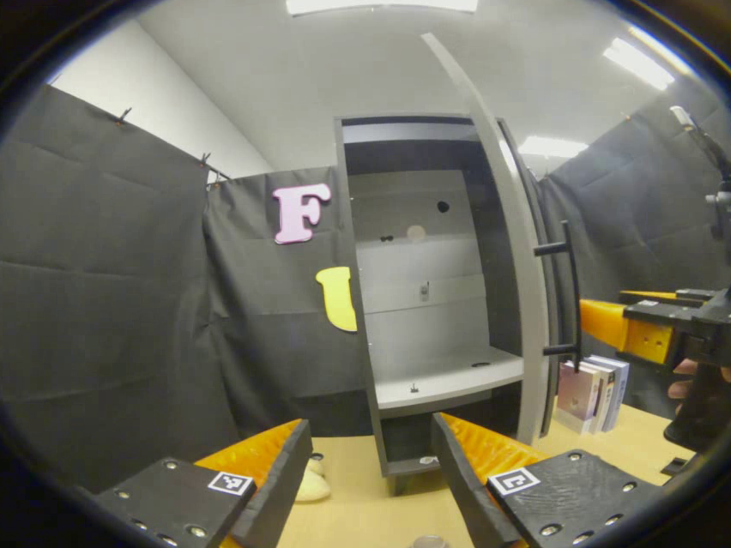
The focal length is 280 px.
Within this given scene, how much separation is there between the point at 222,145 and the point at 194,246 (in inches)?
57.16

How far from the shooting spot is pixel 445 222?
0.82 metres

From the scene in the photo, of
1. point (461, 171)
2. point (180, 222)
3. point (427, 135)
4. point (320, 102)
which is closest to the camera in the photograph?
point (427, 135)

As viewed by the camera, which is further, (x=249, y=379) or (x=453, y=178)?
(x=249, y=379)

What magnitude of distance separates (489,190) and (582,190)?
76.1cm

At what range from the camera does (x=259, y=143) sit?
8.686 feet

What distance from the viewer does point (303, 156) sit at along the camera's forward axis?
3021 millimetres

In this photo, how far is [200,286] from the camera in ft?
3.64

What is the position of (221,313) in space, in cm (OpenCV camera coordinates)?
(-65.6, 20.2, 111.8)

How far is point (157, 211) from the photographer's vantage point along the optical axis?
89.4 cm

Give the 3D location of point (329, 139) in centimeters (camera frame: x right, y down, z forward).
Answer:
(-40.7, -168.9, 267.7)

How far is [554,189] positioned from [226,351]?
190.2 cm

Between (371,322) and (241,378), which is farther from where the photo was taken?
(241,378)

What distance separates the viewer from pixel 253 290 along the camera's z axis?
116.2cm

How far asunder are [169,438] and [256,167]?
9.431ft

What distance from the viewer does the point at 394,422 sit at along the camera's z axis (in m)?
0.73

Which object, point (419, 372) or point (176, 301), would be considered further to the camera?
point (176, 301)

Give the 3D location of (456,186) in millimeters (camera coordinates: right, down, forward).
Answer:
(296, -327, 825)

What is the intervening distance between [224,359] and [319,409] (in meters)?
0.50

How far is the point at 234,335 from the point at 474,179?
3.870 ft

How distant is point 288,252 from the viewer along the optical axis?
126.2cm

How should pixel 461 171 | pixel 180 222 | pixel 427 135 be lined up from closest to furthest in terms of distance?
pixel 427 135 → pixel 461 171 → pixel 180 222

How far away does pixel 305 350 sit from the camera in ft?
3.62
